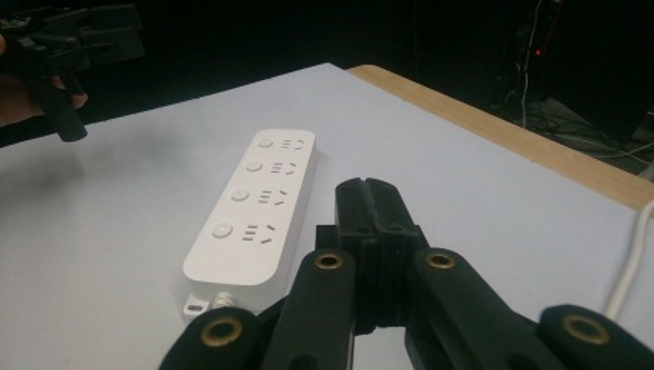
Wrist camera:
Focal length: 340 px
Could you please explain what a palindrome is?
A palindrome is a word or phrase that reads the same forwards and backwards, such as "level".
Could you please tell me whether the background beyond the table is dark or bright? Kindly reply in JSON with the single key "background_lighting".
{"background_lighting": "dark"}
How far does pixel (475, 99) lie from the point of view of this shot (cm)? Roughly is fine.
I'd estimate 168 centimeters.
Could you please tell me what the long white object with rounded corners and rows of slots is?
A power strip
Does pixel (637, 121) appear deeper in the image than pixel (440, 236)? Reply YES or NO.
YES
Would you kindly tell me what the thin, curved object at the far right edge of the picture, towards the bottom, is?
It looks like a white cable.
